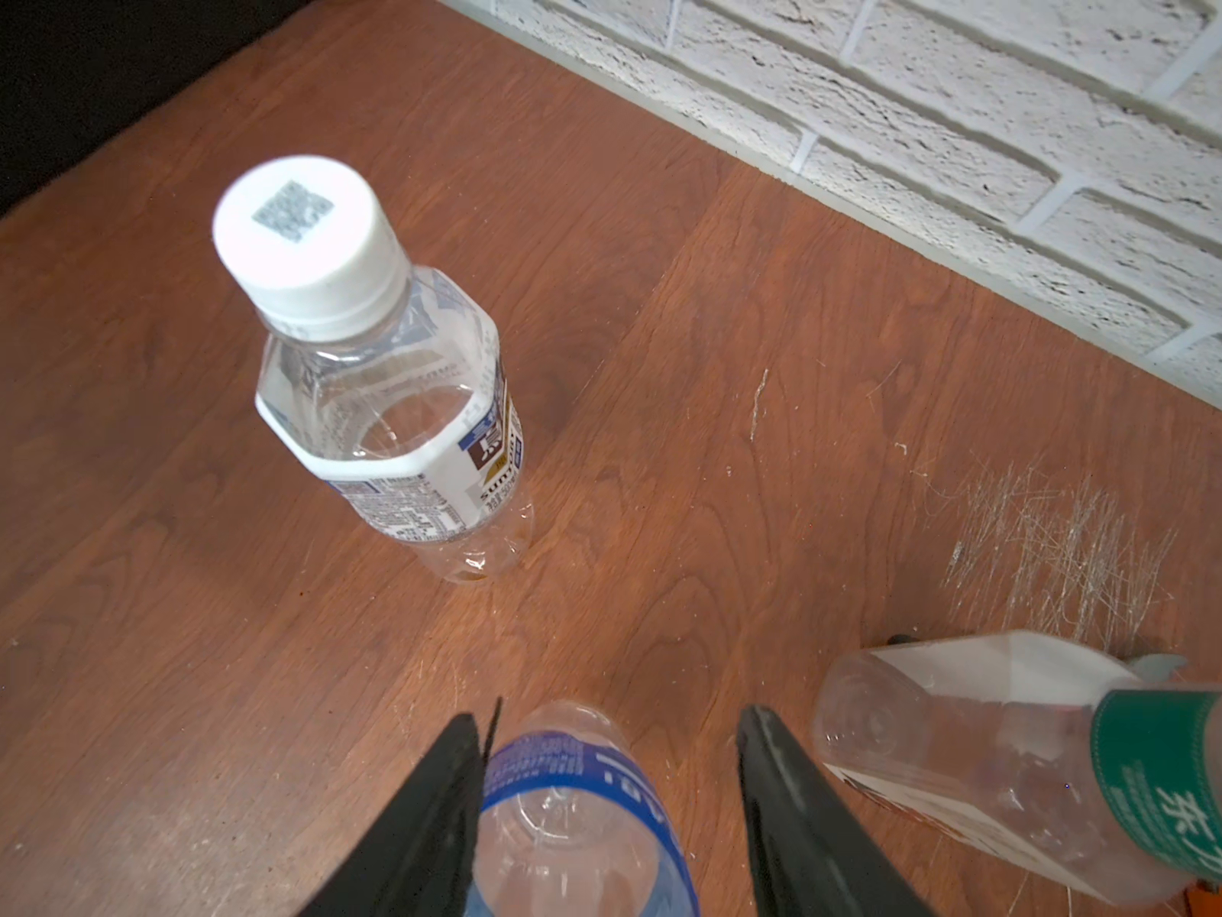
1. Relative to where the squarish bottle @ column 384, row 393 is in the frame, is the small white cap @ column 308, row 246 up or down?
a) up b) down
a) up
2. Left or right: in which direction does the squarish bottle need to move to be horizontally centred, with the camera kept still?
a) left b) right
b) right
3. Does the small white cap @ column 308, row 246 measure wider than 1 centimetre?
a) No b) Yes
b) Yes
